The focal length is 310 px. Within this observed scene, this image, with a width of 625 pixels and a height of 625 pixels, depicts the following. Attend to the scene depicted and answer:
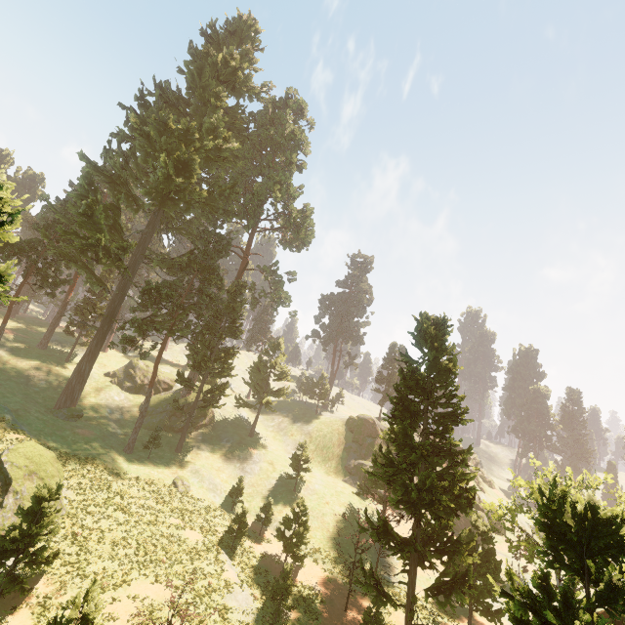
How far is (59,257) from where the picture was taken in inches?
1567

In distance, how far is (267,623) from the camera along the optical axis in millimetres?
22000

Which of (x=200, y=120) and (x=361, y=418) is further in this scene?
(x=361, y=418)

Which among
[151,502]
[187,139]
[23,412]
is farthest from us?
[187,139]

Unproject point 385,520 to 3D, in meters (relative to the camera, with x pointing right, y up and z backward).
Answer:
(4.58, -13.06, -19.67)

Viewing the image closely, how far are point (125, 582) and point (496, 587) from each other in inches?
882

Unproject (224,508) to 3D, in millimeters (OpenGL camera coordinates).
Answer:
(-9704, -21499, -34312)

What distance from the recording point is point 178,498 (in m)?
31.4

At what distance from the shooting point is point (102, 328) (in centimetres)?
3903

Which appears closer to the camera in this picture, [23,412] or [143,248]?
[23,412]

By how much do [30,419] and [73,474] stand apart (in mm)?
9617

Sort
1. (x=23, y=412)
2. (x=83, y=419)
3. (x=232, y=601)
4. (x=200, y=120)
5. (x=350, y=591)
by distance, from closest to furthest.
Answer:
1. (x=232, y=601)
2. (x=350, y=591)
3. (x=23, y=412)
4. (x=83, y=419)
5. (x=200, y=120)

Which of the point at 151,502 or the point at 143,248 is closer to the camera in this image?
the point at 151,502

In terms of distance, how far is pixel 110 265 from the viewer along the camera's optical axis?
39.0 meters

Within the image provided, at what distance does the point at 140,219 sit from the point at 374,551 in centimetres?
7898

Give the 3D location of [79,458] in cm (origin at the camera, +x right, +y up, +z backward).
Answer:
(-2228, -1396, -2989)

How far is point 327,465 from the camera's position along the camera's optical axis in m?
50.7

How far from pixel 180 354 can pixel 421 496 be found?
70079mm

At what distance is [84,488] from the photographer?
26250mm

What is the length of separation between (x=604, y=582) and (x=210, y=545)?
27283mm

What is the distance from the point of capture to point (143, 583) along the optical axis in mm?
20859

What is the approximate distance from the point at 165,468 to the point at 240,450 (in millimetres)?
11189

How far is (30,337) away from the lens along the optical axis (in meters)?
51.9
